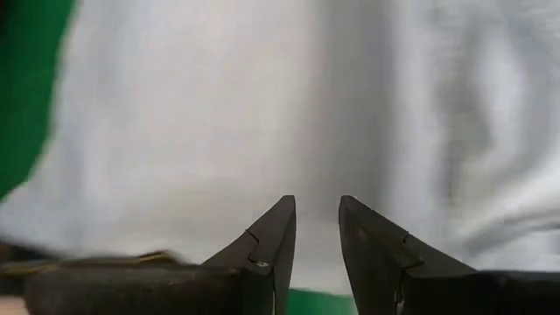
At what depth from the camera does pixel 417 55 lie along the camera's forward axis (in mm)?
163

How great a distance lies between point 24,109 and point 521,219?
0.334 metres

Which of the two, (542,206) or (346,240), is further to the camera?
(542,206)

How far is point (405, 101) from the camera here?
160 mm

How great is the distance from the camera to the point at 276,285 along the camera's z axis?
2.44 inches

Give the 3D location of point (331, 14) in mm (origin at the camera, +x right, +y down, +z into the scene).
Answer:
(31, -91, 176)

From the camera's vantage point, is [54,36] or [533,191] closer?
[533,191]

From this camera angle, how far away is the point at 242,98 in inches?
7.08

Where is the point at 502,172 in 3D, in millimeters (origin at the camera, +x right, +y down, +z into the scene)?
(119, 7, 152)

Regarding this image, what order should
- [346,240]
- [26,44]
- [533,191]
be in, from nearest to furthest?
1. [346,240]
2. [533,191]
3. [26,44]

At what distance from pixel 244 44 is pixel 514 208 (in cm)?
18.3

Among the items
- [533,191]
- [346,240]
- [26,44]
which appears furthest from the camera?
[26,44]

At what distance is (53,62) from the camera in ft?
0.714

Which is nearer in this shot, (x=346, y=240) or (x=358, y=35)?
(x=346, y=240)

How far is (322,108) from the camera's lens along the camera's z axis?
17.2 centimetres

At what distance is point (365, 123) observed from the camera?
0.164m

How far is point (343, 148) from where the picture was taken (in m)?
0.166

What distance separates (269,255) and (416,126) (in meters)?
0.129

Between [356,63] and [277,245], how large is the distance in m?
0.138

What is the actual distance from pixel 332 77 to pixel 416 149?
0.210ft

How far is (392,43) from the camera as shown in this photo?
167 millimetres

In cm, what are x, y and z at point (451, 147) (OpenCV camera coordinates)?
(9.5, -0.7, 15.8)

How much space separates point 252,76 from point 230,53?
0.022m
